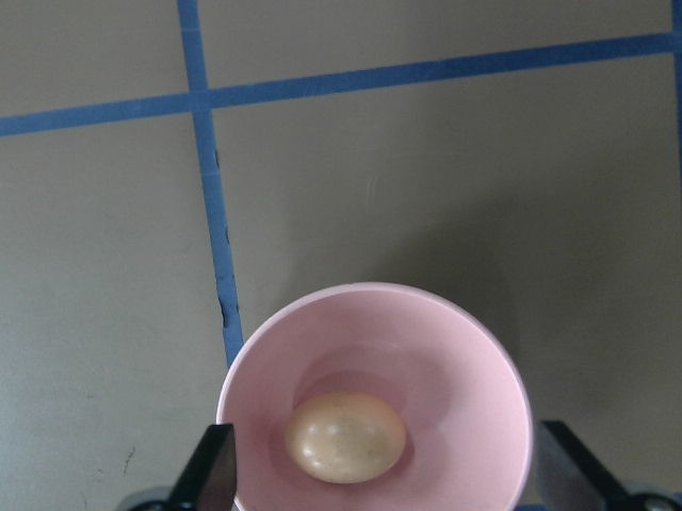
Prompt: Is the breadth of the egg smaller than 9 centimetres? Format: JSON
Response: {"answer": true}

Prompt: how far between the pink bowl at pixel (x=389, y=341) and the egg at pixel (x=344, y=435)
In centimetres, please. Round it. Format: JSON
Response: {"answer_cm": 5}

